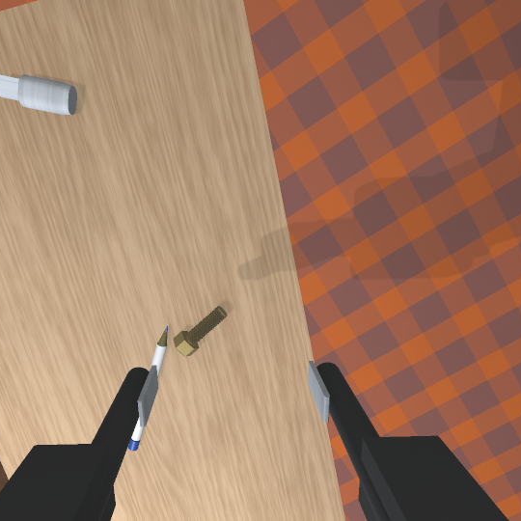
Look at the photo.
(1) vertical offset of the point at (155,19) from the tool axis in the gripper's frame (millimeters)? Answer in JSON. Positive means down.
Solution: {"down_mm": -177}
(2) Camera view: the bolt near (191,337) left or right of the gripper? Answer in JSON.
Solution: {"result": "left"}
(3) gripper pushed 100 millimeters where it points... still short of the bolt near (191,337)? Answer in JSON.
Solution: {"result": false}
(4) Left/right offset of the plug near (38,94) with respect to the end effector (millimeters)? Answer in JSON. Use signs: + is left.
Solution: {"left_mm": 115}
